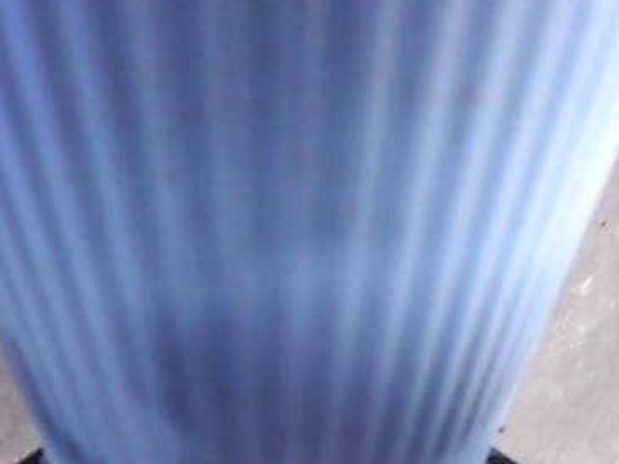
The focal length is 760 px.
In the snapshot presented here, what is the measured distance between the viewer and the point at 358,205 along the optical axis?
58 millimetres

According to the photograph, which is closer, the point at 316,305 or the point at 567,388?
the point at 316,305

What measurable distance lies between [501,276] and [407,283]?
0.034 feet

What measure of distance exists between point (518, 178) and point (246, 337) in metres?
0.026

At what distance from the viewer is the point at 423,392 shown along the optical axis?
2.89 inches

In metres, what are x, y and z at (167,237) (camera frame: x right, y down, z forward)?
(-0.011, 0.000, 0.058)

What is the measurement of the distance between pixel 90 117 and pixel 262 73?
1.3 cm

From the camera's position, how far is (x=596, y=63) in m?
0.061

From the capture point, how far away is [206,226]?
58mm

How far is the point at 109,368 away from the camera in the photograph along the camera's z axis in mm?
69

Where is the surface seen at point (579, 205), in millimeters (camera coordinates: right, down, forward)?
(25, -2, 74)

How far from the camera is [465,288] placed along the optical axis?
67mm

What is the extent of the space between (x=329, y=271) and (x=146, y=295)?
0.050 ft

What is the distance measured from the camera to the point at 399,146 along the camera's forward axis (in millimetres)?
56

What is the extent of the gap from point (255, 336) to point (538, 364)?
0.426m

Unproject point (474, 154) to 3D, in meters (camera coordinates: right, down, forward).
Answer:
(0.012, -0.006, 0.059)

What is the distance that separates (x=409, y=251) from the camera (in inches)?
2.43

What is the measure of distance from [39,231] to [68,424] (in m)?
0.027

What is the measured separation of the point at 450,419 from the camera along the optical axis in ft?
0.260

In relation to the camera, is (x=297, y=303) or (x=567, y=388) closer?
(x=297, y=303)

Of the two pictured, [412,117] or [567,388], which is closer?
[412,117]
